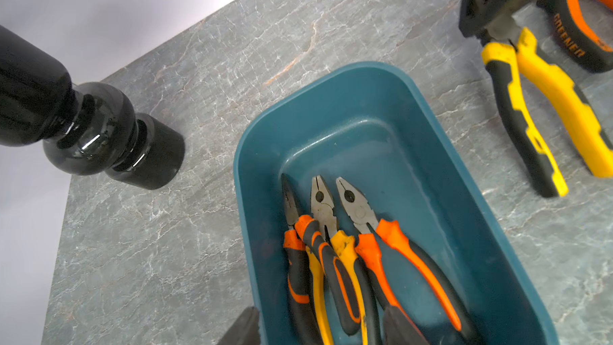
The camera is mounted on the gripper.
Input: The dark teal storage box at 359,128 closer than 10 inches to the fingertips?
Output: yes
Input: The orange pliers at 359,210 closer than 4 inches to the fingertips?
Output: no
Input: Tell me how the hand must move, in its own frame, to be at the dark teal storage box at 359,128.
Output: 1.8 inches right, then 1.3 inches up, then 7.4 inches forward
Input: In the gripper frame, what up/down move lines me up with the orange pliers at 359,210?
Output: 0.8 inches down
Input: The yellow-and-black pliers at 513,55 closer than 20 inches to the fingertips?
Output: yes
